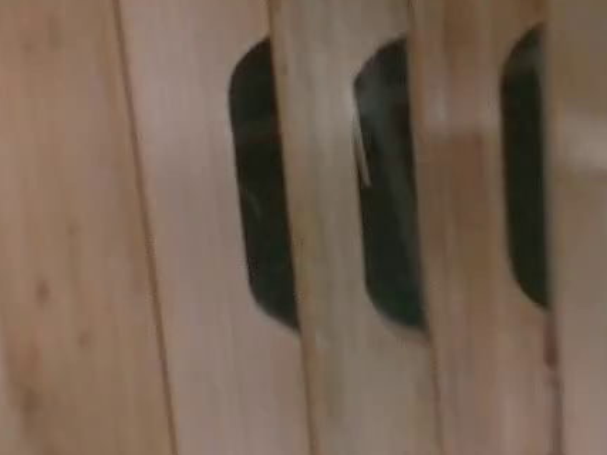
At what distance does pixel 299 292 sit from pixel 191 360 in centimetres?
1.3

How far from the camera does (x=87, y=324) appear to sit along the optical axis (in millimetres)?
133

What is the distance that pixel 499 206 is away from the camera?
13.7 cm

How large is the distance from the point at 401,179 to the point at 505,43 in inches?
0.71

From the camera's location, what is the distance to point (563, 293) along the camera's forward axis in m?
0.139

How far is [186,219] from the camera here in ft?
0.436

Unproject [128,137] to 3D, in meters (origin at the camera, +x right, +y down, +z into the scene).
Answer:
(-0.017, -0.009, 0.130)

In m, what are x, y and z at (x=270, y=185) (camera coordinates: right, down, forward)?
(-0.003, -0.004, 0.134)

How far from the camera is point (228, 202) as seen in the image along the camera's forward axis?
13.3cm

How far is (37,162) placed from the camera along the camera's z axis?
0.129m

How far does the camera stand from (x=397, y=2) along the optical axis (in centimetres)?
13.2

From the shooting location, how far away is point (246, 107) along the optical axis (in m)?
0.132

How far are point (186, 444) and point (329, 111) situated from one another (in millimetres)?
38

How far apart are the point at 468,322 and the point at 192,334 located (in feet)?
0.095

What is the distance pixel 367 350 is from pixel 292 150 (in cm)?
2.3

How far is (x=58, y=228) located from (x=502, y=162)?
0.147 ft

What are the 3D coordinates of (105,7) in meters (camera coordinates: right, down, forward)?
(-0.018, -0.021, 0.127)

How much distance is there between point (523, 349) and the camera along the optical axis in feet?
0.460
